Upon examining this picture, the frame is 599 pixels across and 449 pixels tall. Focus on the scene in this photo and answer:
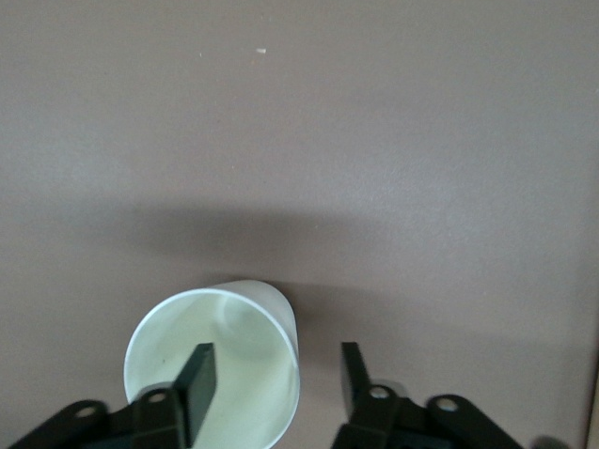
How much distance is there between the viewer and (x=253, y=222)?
0.753 ft

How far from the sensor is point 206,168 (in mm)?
232

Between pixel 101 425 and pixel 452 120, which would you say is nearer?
pixel 101 425

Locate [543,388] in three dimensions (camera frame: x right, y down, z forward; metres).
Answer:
(0.146, 0.098, 0.215)

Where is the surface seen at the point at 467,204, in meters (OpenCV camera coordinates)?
(0.101, -0.012, 0.217)

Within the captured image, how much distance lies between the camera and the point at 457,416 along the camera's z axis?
0.324ft

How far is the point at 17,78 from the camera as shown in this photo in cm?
24.2

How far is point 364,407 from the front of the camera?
0.346 ft

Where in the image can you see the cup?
(225, 346)

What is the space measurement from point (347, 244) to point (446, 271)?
0.202ft

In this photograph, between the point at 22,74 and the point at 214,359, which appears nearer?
the point at 214,359

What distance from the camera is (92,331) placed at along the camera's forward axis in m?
0.24

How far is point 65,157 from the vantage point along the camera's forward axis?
240mm

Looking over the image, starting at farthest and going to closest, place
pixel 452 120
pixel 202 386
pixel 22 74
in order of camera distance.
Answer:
pixel 22 74 > pixel 452 120 > pixel 202 386

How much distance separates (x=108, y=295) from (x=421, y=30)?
0.26m

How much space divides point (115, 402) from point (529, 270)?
27.7cm

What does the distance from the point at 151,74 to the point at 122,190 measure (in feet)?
0.25

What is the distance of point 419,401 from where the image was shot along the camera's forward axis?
8.74 inches
